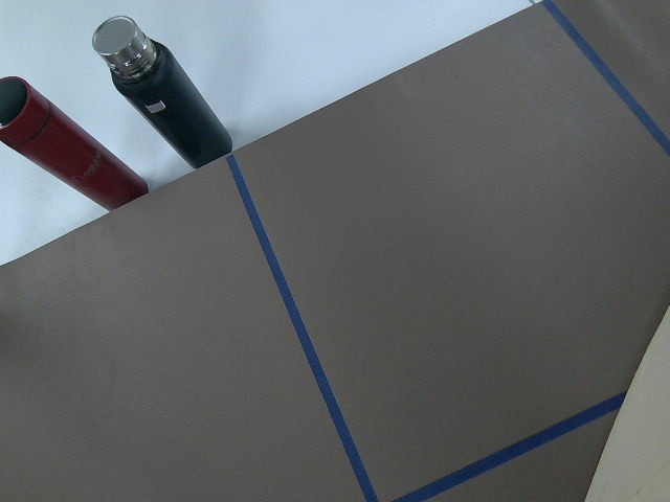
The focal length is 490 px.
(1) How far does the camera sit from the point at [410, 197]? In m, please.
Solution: roughly 0.50 m
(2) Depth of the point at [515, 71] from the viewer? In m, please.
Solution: roughly 0.53 m
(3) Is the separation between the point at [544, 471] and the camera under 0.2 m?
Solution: no
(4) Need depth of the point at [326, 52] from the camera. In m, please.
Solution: roughly 0.70 m
